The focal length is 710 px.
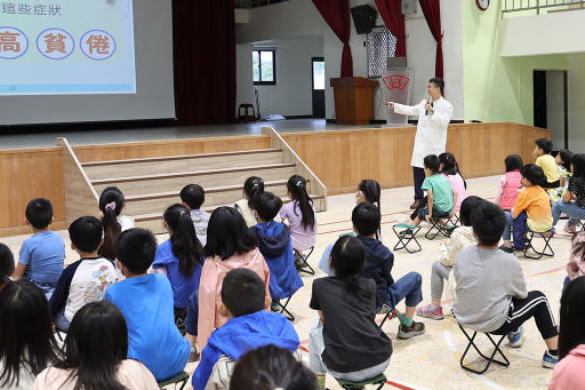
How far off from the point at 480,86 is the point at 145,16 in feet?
17.8

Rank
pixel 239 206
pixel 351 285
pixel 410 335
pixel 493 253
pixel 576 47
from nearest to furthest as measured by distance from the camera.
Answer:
pixel 351 285
pixel 493 253
pixel 410 335
pixel 239 206
pixel 576 47

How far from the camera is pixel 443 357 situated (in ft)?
12.1

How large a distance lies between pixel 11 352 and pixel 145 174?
19.0 ft

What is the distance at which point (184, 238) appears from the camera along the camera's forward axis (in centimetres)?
350

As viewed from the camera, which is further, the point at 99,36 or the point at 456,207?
the point at 99,36

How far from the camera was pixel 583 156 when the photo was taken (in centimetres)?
552

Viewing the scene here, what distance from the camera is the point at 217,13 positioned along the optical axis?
13.7 m

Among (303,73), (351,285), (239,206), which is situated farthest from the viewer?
(303,73)

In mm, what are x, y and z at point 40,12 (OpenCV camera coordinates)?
(-3386, -2466, 9488)

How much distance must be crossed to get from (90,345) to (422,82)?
991cm

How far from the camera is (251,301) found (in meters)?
2.31

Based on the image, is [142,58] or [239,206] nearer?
[239,206]

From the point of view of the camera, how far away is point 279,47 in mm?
17789

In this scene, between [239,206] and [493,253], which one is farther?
[239,206]

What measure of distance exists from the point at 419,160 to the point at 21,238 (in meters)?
4.22

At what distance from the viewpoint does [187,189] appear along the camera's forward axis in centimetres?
455

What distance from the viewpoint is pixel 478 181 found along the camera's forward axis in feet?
33.8

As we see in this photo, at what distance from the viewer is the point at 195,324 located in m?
3.50

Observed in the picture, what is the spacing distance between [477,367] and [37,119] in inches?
339

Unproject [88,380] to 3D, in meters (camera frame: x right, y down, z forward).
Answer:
(-0.51, 0.46, 1.85)

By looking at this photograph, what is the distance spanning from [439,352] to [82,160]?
204 inches

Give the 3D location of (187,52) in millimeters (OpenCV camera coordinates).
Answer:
(-2014, -2765, 13548)
